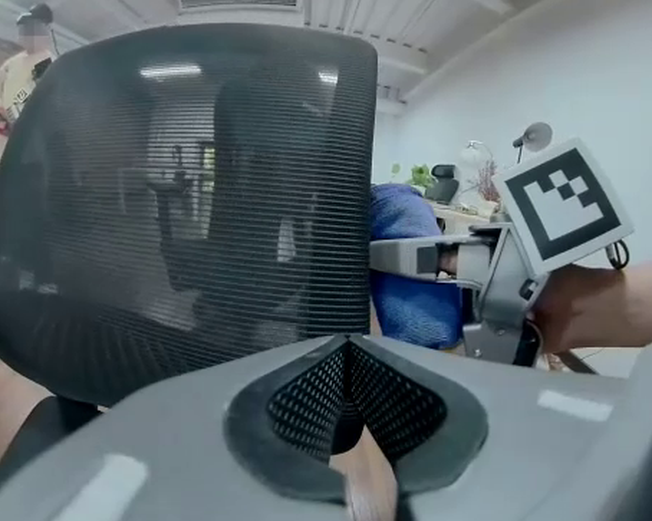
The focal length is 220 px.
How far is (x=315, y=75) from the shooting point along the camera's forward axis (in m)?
0.160

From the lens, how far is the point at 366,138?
161 mm

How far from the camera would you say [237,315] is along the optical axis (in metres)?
0.155

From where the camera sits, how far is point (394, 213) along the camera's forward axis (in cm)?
18.5

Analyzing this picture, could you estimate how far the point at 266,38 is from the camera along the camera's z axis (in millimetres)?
157

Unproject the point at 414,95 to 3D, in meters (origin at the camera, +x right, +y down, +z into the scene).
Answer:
(1.502, -2.820, 2.893)

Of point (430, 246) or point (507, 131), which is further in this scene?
point (507, 131)

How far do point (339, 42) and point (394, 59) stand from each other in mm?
3415

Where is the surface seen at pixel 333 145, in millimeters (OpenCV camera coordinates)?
(6, -93, 160)

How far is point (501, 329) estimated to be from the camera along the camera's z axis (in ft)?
0.382

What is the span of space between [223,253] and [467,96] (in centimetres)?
289.8

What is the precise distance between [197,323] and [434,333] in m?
0.177

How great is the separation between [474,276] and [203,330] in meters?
0.198

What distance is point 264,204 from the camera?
0.156 meters

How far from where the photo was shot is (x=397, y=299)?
166 mm

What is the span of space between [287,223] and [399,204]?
0.102m

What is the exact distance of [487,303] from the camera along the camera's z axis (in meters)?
0.114

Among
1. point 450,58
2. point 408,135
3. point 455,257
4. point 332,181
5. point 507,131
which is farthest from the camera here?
point 408,135

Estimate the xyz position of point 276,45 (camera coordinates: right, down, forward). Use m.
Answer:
(-0.056, -0.219, 0.157)

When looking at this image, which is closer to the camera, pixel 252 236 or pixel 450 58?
pixel 252 236

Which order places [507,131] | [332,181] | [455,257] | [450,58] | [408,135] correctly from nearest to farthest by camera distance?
[455,257] → [332,181] → [507,131] → [450,58] → [408,135]

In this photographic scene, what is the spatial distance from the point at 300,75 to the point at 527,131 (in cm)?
112.9

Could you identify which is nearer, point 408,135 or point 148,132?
point 148,132
